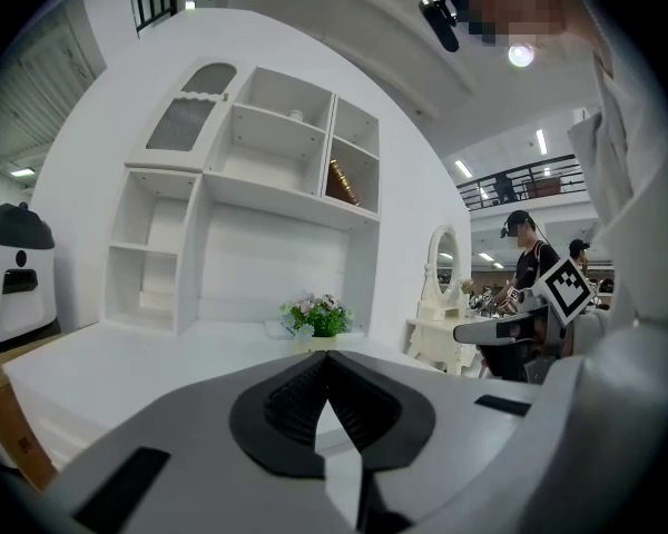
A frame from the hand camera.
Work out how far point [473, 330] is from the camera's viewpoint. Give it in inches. Around 6.9 inches.
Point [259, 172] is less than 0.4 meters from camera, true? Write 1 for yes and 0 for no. 0
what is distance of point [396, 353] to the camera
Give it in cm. Around 52.4 centimeters.
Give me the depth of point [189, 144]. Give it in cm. Around 35.9 centimeters.
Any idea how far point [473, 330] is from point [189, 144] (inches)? Around 32.3 inches.
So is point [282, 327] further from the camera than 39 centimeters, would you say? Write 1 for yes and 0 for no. 1
